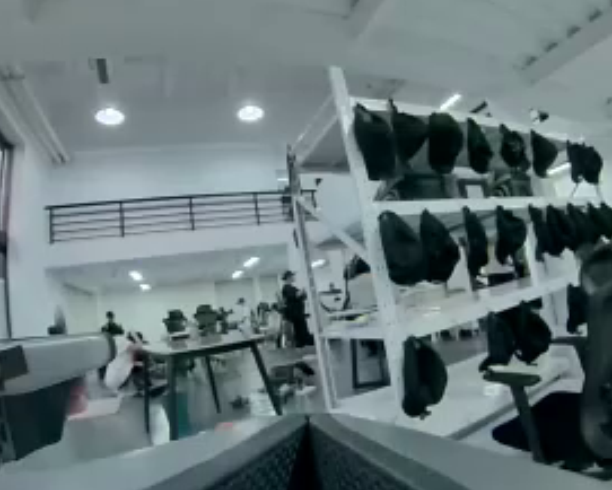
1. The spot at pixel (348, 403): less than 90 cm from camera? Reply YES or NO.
NO
